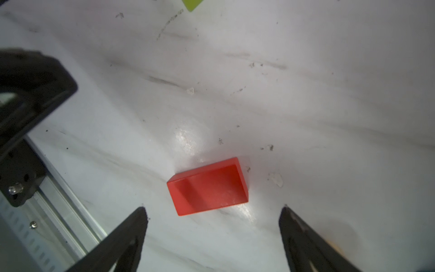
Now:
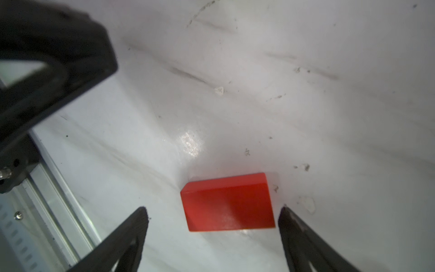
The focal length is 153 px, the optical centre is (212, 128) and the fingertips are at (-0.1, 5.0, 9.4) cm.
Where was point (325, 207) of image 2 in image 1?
[291, 179]
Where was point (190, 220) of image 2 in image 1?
[178, 206]
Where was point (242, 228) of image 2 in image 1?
[223, 207]
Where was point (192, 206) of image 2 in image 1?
[177, 193]
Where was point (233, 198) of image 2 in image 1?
[211, 182]
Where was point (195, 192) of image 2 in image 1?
[179, 180]
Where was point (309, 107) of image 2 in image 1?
[266, 95]
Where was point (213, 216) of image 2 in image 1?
[196, 200]
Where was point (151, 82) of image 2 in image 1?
[133, 91]
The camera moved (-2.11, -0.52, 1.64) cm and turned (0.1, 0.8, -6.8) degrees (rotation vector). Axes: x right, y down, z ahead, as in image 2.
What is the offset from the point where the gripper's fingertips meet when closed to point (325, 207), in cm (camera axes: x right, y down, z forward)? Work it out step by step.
In image 1: (291, 179)
Lens distortion: small
Corrected for the turn = (291, 179) rotated by (-0.1, -0.8, 6.8) degrees = (282, 188)
Disparity in x = 282 − 325 = -43 px
Pixels from centre = 282 − 212 = 70 px
Depth = (focal length × move right − pixels from centre × move ahead) ÷ disparity = (153 × (-2.11) − 70 × 1.64) ÷ (-43) = (-322.83 − 114.8) ÷ (-43) = -437.63 ÷ (-43) = 10.2 cm
Right of the camera ≈ 7.6 cm
Down from the camera ≈ 4.9 cm
Offset = (right, down, depth) − fingertips = (7.6, 4.9, 10.2) − (-0.1, 5.0, 9.4) = (7.7, -0.1, 0.8) cm
If I closed now, would that point be between the fingertips? no
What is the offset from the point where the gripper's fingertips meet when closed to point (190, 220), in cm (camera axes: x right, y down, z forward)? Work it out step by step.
In image 1: (178, 206)
Lens distortion: small
Corrected for the turn = (178, 206) rotated by (-0.1, -0.8, 6.8) degrees = (167, 202)
Disparity in x = 167 − 190 = -23 px
Pixels from centre = 167 − 212 = -45 px
Depth = (focal length × move right − pixels from centre × move ahead) ÷ disparity = (153 × (-2.11) − (-45) × 1.64) ÷ (-23) = (-322.83 − (-73.8)) ÷ (-23) = -249.03 ÷ (-23) = 10.8 cm
Right of the camera ≈ -1.5 cm
Down from the camera ≈ 6.1 cm
Offset = (right, down, depth) − fingertips = (-1.5, 6.1, 10.8) − (-0.1, 5.0, 9.4) = (-1.4, 1.1, 1.4) cm
If I closed now, would that point be between the fingertips? maybe
